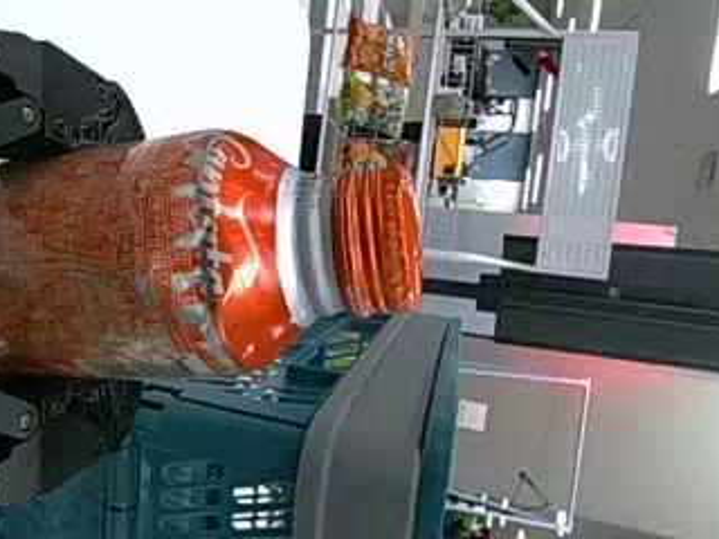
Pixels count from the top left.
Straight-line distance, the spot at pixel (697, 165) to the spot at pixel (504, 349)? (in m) 2.79
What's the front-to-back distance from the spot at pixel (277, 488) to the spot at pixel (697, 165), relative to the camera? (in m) 3.66
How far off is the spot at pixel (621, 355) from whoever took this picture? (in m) 1.50
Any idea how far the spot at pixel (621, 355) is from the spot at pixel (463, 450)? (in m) 0.97
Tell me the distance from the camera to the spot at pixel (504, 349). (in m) 2.19
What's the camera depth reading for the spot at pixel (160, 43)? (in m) 0.37
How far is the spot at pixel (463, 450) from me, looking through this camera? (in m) 2.23
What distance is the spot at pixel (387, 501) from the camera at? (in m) 0.18
